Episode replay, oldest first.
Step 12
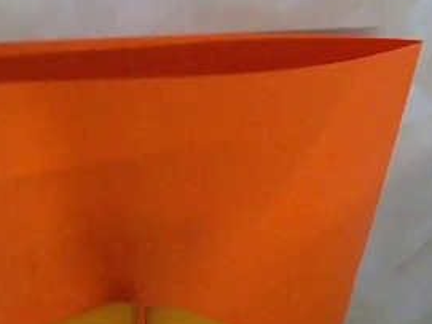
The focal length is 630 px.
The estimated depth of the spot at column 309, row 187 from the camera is 12.1 cm.
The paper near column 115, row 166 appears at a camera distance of 8.7 cm.
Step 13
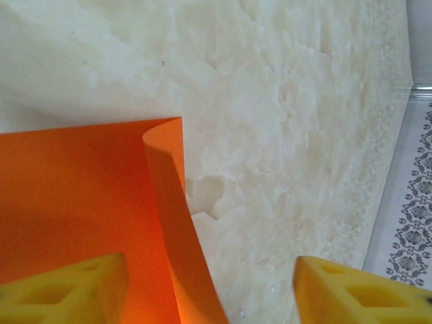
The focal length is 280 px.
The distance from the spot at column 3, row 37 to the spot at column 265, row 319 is 29.2 cm.
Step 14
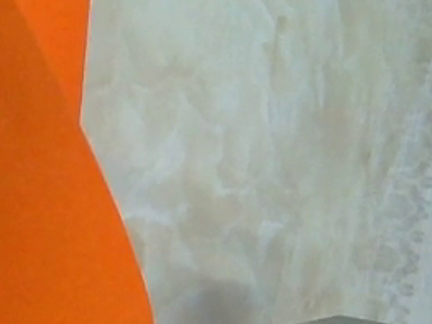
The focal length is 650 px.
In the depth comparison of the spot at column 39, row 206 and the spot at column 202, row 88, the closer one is the spot at column 39, row 206.
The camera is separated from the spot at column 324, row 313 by 29.5 cm.
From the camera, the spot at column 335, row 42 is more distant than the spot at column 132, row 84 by 12.4 cm.
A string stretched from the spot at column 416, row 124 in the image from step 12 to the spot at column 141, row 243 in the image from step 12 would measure 7.8 cm.
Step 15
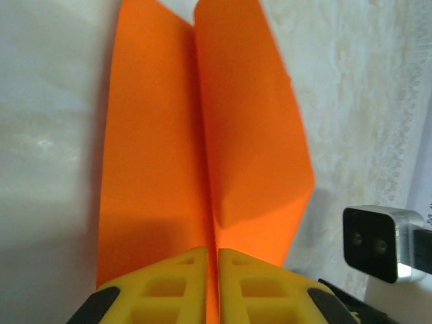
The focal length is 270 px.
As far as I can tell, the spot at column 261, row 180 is 9.7 cm from the camera.
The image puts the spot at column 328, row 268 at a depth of 25.1 cm.
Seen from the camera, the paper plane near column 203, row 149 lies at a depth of 10.0 cm.
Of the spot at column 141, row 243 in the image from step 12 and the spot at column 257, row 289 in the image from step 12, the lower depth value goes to the spot at column 141, row 243 in the image from step 12.
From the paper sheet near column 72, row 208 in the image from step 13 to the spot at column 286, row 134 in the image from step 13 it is 17.9 cm.
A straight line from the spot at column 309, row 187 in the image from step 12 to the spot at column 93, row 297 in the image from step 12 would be 4.8 cm long.
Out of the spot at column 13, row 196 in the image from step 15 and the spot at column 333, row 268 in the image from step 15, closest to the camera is the spot at column 13, row 196 in the image from step 15.
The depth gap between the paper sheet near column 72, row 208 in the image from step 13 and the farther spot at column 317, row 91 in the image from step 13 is 16.4 cm.
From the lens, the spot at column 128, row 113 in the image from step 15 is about 7.9 cm away.
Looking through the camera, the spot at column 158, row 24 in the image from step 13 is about 12.7 cm away.
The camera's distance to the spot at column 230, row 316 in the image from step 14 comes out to 19.9 cm.
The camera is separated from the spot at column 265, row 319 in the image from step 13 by 27.1 cm.
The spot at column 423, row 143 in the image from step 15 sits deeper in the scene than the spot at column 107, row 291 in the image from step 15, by 55.2 cm.
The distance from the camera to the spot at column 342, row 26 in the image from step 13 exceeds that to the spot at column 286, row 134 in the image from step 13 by 5.2 cm.
